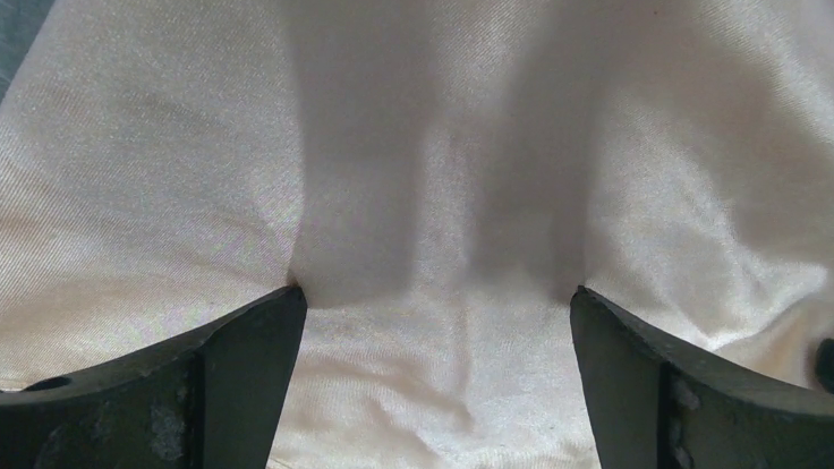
Estimate how much forward motion is left before the fingertips draw level with the cloth located at (442, 141).
=> 1.2 centimeters
What's the left-right separation from the fingertips to the cloth located at (442, 141)?
=> right: 0.3 centimeters
